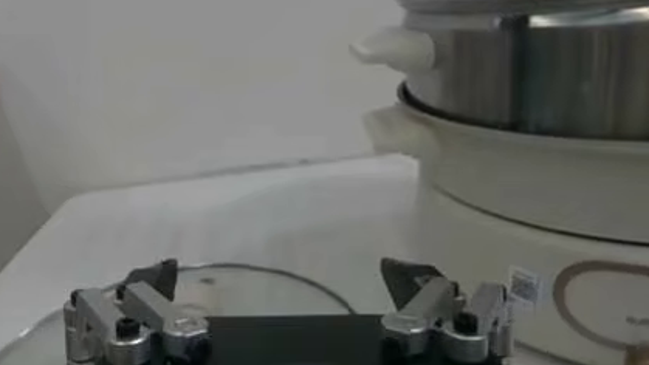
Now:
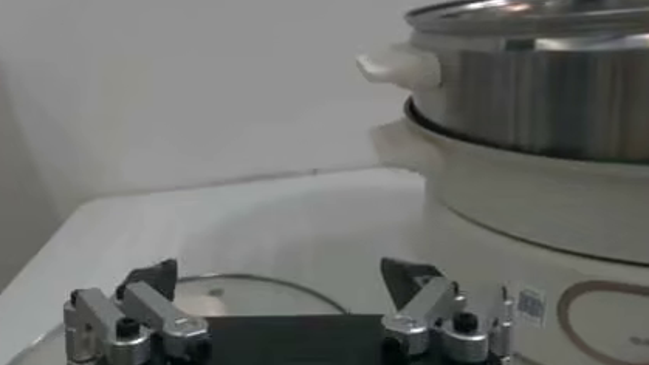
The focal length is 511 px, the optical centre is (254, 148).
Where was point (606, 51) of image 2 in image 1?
[601, 26]
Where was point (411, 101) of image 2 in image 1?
[404, 84]
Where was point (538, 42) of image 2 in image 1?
[532, 19]
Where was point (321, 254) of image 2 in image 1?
[313, 243]
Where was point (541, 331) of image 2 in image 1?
[536, 315]
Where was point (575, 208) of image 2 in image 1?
[570, 187]
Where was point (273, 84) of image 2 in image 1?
[264, 74]
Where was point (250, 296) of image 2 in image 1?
[241, 285]
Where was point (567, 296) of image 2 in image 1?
[563, 277]
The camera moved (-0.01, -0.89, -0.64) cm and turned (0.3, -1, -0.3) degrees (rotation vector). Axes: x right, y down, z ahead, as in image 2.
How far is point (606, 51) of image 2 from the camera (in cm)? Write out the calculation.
Same point in image 1: (601, 26)
Lens distortion: small
Without the rotation = (601, 26) rotated by (-0.3, 1, 0.3) degrees = (614, 29)
Disparity in y = 29 − 51 = -22 px
Pixels from centre = 29 − 148 = -119 px
Depth = (focal length × move down − pixels from centre × move ahead) ÷ disparity = (511 × (-0.89) − (-119) × (-0.64)) ÷ (-22) = (-454.79 − 76.16) ÷ (-22) = -530.95 ÷ (-22) = 24.1 cm
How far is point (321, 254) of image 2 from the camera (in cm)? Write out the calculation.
Same point in image 1: (313, 243)
Lens distortion: small
Without the rotation = (313, 243) rotated by (-0.3, 1, 0.3) degrees = (322, 246)
Disparity in y = 246 − 254 = -8 px, too small to triangulate
Depth ≈ 49.8 cm
